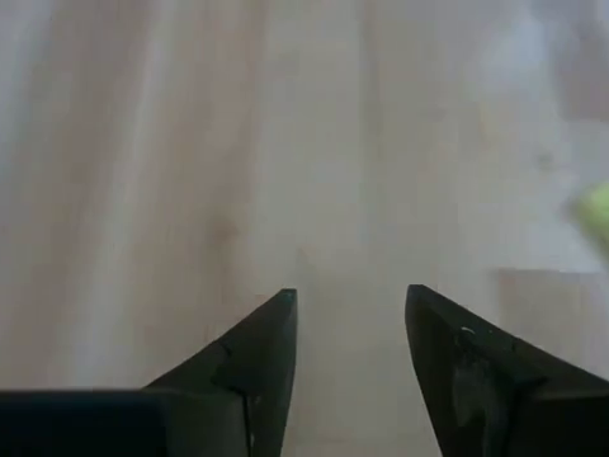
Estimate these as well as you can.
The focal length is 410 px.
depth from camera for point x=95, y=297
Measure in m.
Maybe 0.126 m.
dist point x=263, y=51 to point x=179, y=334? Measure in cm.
roughly 11.7 cm
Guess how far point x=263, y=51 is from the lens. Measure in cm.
It's about 17.1 cm away.
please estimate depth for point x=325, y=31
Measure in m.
It's about 0.180 m away.
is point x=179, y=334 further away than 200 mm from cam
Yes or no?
no
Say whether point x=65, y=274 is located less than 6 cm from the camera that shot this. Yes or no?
no
